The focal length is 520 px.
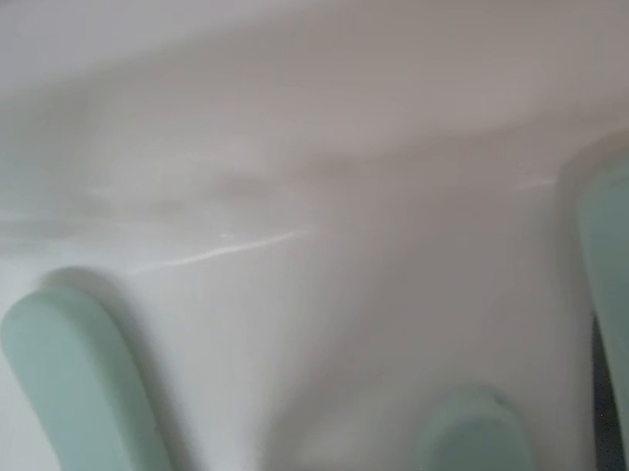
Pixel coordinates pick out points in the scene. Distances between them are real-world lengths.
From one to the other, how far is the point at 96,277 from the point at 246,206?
0.04m

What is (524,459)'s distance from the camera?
0.09 m

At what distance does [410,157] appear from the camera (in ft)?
0.31

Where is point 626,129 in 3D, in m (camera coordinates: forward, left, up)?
(0.085, -0.053, 0.016)

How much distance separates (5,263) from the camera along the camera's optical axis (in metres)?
0.12

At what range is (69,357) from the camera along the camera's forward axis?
0.10 metres

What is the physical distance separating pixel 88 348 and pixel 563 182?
94 mm

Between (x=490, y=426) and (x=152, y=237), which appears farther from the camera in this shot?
(x=152, y=237)

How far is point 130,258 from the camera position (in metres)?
0.11

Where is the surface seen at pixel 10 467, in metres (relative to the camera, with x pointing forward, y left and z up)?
(0.122, 0.070, -0.051)

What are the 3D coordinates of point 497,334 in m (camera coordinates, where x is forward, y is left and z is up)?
(0.092, -0.034, -0.017)

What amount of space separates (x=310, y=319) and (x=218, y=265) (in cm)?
2.1

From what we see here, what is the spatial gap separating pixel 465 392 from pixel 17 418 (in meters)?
0.10

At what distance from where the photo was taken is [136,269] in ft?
0.36

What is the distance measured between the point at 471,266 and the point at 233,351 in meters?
0.05

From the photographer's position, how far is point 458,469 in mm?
88

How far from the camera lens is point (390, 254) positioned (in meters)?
0.10

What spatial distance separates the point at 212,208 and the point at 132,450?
48mm

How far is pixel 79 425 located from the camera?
0.347ft
